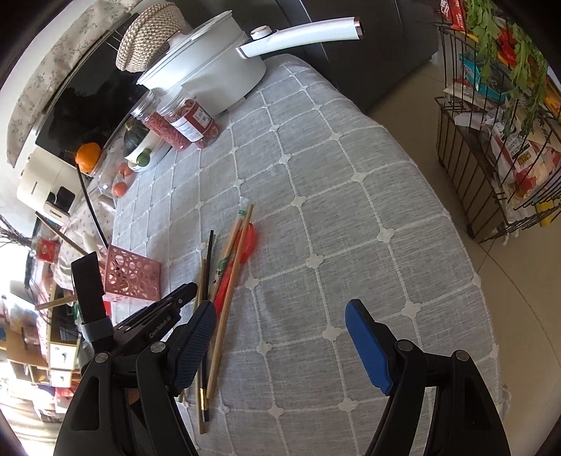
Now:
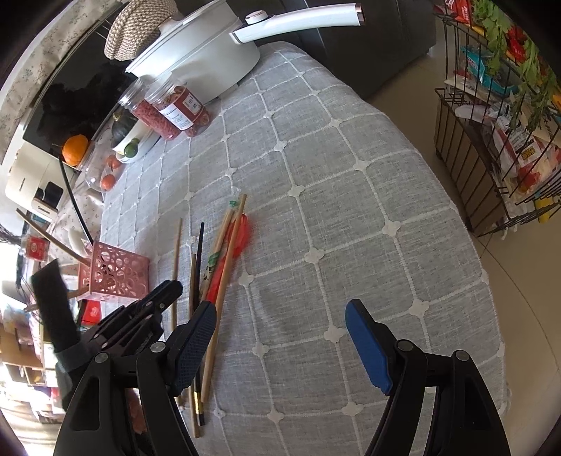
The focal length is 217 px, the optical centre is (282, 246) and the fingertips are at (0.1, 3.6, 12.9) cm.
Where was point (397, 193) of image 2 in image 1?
[391, 202]
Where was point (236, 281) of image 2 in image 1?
[243, 284]
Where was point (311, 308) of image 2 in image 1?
[311, 309]
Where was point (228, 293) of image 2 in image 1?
[235, 295]
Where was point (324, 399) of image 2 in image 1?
[322, 395]
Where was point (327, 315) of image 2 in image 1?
[325, 315]
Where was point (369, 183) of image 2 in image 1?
[365, 194]
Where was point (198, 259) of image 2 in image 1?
[208, 264]
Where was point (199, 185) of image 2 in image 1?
[209, 195]
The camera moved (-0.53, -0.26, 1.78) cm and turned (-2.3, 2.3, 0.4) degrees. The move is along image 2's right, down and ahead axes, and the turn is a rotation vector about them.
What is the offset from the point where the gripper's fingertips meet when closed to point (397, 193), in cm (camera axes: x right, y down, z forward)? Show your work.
Same point in image 1: (391, 202)
Lens distortion: too large to triangulate
Depth by eye: about 17.0 cm
Right of the camera: about 10.3 cm
Down from the camera: about -4.8 cm
From the fingertips = (right, down, depth) - fingertips = (10.3, -4.8, 17.0) - (0.1, 3.6, 12.9) = (10.2, -8.4, 4.1) cm
Between the fingers? no
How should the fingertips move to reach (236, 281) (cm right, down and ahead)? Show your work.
Same point in image 1: (243, 284)
Lens distortion: small
With the camera's turn undone = (243, 284) rotated by (2.3, -2.3, -0.4) degrees = (234, 276)
Parallax in y = 276 - 281 = -5 px, too small to triangulate
Depth by eye: about 21.3 cm
Right of the camera = (x - centre x) * depth / focal length = (236 - 282) * 21.3 / 217 = -4.5 cm
Down from the camera = (y - centre y) * depth / focal length = (281 - 246) * 21.3 / 217 = 3.4 cm
From the fingertips = (right, down, depth) - fingertips = (-4.5, 3.4, 21.3) - (0.1, 3.6, 12.9) = (-4.6, -0.2, 8.4) cm
Between the fingers? no
